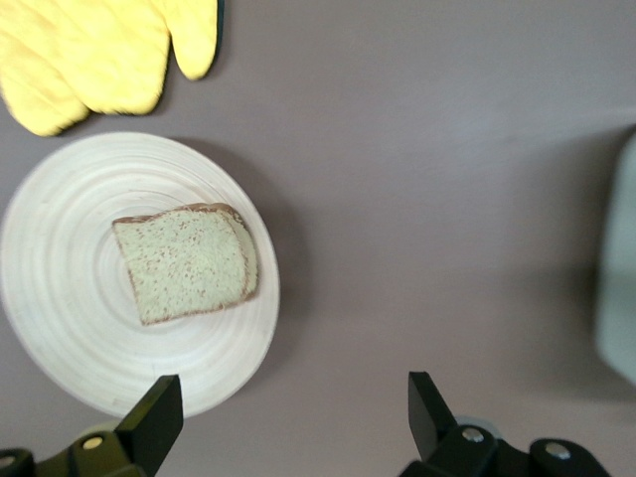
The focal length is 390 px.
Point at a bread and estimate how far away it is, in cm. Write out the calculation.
Position in the image: (191, 258)
Edges: (177, 207), (199, 312)
Span in pixels = √((199 − 177)² + (312 − 207)²) = 107 px
Physical span ≈ 10.9 cm
Depth = focal length × physical span ÷ span in pixels = 390 × 10.9 ÷ 107 = 39.7 cm
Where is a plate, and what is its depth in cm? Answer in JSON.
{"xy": [67, 290], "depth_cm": 42.1}
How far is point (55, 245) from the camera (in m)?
0.410
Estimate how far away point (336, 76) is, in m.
0.376
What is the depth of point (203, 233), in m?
0.375
